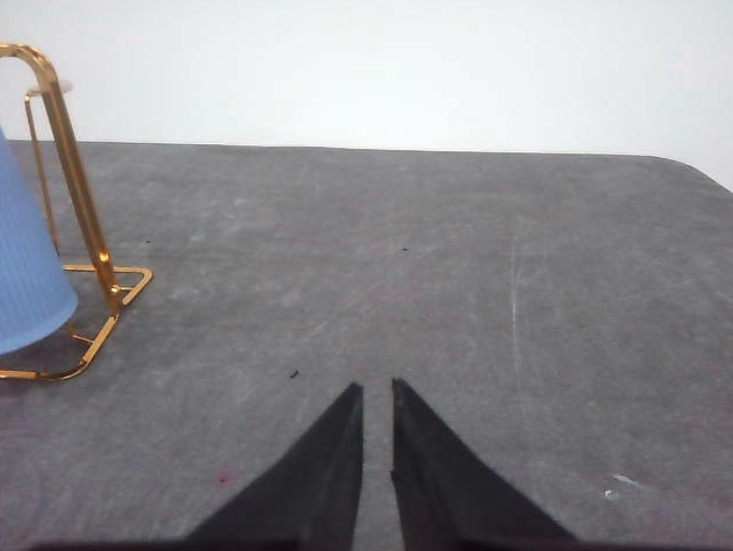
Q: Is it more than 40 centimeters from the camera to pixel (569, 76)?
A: yes
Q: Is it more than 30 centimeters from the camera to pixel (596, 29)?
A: yes
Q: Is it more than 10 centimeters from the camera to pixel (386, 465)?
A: yes
